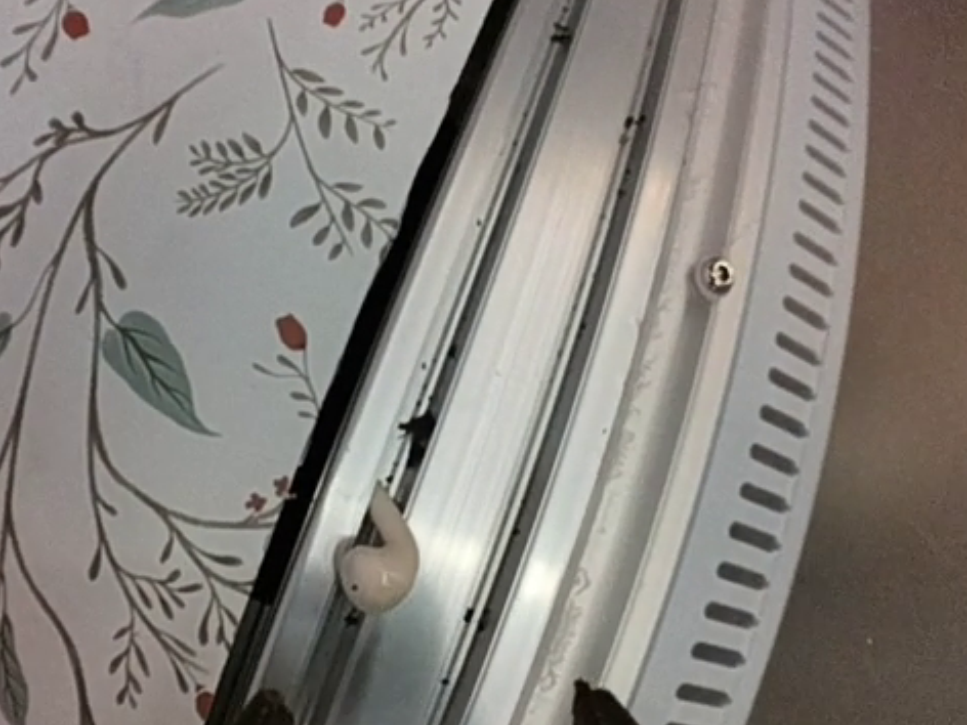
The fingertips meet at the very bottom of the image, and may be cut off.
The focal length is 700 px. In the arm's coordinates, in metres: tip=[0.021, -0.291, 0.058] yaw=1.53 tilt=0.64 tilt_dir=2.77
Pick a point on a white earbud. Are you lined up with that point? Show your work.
White earbud: at (377, 576)
Spot straight below the gripper: (376, 638)
Gap right in the picture: about -0.002 m
Gap up in the picture: about 0.016 m
Picture right, in the arm's axes = (cos(yaw), sin(yaw)) = (cos(1.53), sin(1.53)) = (0.041, 0.999)
Picture up, in the arm's axes = (-sin(yaw), cos(yaw)) = (-0.999, 0.041)
Move = gap right * picture right + gap up * picture up = -0.002 * (0.041, 0.999) + 0.016 * (-0.999, 0.041) = (-0.016, -0.001) m
Target = tip + move = (0.021, -0.291) + (-0.016, -0.001) = (0.005, -0.292) m
Length of the move = sqrt((-0.016)^2 + (-0.001)^2) = 0.016 m
Lined up (within 0.02 m)? 0.016 < 0.02, so yes
